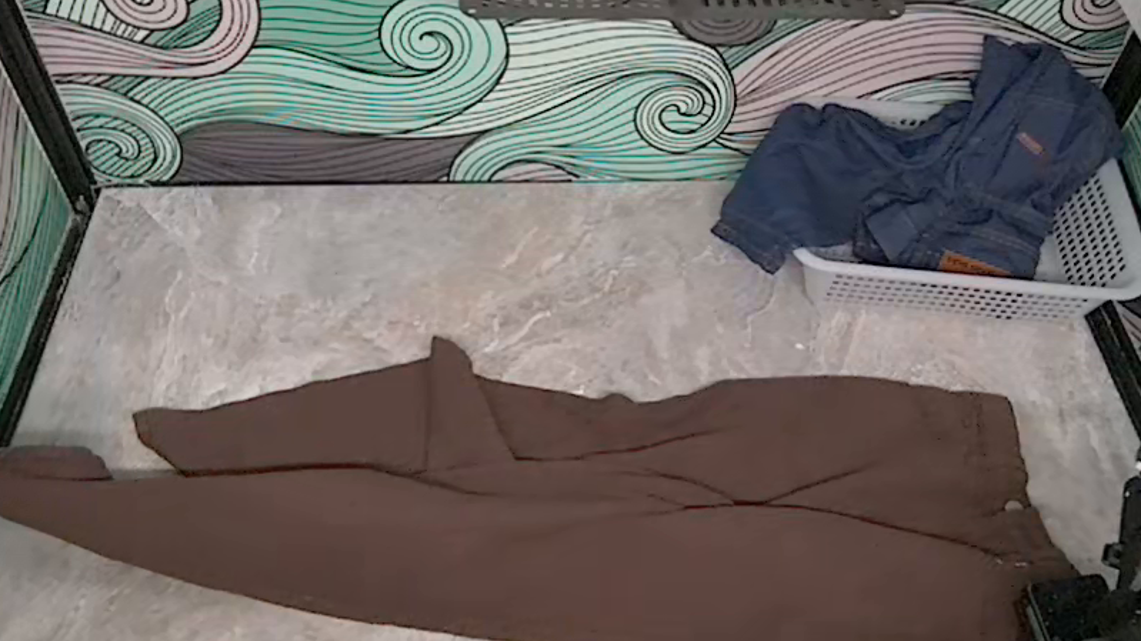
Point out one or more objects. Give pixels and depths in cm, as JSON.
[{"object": "navy blue trousers", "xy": [970, 186], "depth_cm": 116.1}, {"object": "white plastic laundry basket", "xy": [1097, 251], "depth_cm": 110.5}]
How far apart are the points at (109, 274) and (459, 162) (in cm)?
42.2
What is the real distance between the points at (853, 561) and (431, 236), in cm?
58.0
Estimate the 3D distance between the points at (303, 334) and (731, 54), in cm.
56.7
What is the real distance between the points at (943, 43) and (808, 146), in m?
0.181
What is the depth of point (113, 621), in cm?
90.1
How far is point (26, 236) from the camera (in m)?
1.161
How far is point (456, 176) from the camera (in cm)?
128.7
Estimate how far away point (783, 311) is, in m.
1.131
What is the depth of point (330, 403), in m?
1.056
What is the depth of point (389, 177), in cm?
128.9
